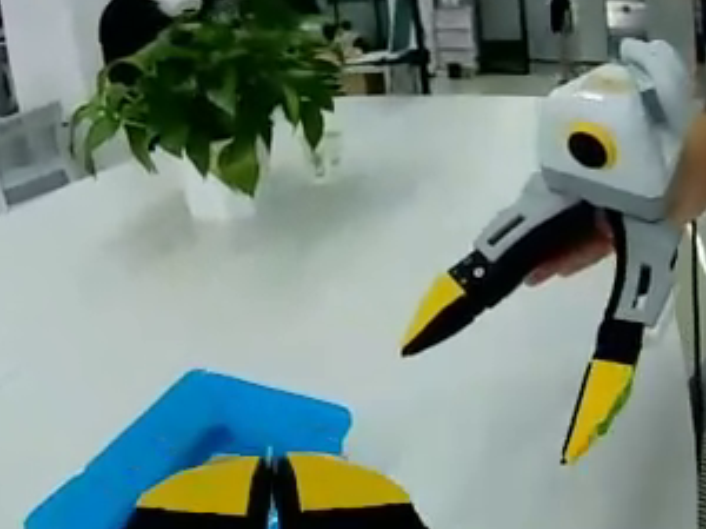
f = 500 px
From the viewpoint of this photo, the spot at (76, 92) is 273 cm away.
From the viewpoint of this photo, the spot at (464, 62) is 544 cm away.
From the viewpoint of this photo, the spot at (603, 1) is 487 cm away.
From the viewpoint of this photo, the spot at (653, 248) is 22 cm away.
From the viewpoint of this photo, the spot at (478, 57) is 555 cm away.
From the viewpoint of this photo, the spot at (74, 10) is 249 cm away.
